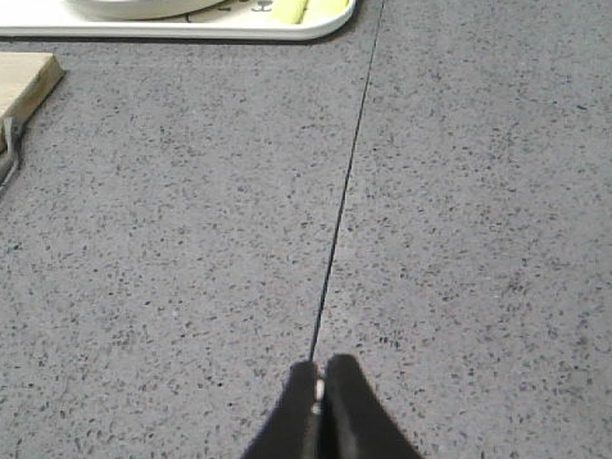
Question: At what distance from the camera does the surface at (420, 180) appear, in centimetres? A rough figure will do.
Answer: Looks like 33 centimetres.

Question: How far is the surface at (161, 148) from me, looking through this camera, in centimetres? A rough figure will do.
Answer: Somewhere near 38 centimetres.

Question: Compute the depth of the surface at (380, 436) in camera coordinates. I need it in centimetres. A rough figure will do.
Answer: Its depth is about 8 centimetres.

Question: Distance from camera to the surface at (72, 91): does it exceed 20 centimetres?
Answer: yes

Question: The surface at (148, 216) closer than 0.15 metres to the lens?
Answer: no

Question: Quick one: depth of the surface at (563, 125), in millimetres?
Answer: Depth: 350 millimetres.

